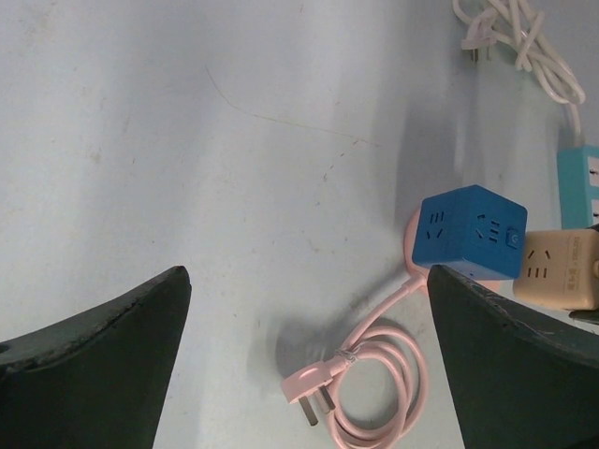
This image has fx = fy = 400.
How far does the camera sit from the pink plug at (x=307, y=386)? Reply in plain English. I'd estimate 28.9 cm.
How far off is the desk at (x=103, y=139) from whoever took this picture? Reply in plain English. 28.0 cm from the camera.
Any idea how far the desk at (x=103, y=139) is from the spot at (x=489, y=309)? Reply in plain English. About 27.0 cm.
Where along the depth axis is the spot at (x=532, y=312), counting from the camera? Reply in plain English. Somewhere near 9.5 cm.
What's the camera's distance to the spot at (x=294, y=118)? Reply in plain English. 33.8 cm or so.
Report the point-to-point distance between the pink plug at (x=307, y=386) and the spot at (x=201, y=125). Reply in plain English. Roughly 20.8 cm.
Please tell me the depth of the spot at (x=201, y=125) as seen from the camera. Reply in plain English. Its depth is about 30.7 cm.
